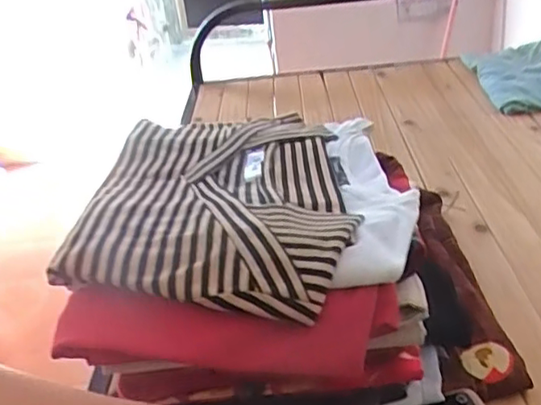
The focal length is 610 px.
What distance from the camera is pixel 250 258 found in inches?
15.68

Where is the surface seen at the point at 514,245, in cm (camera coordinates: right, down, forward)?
(26.7, 4.7, 65.7)

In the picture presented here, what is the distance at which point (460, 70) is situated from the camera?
3.909ft

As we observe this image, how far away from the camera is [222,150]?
584mm

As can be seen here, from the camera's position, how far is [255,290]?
381 mm

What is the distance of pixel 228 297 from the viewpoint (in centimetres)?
38.3

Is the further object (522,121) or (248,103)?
(248,103)

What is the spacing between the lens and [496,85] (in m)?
1.071

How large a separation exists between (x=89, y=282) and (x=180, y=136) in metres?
0.243

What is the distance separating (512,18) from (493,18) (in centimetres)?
5.6

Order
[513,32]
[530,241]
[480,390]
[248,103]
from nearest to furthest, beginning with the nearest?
[480,390]
[530,241]
[248,103]
[513,32]

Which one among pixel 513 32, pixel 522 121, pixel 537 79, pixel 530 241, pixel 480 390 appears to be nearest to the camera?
pixel 480 390

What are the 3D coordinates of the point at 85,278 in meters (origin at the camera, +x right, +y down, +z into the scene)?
(-0.120, 0.050, 0.401)

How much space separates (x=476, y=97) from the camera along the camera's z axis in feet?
3.521

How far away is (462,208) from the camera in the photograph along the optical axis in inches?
29.19

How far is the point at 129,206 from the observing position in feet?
1.557

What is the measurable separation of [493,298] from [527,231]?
0.147m

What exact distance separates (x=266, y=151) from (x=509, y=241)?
0.970ft

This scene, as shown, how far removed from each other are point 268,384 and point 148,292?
102mm

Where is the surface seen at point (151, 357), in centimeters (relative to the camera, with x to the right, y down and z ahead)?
(-7.5, 9.7, 38.4)

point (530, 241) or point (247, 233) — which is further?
point (530, 241)

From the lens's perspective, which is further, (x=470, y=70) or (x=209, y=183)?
(x=470, y=70)

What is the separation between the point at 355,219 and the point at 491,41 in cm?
171.9
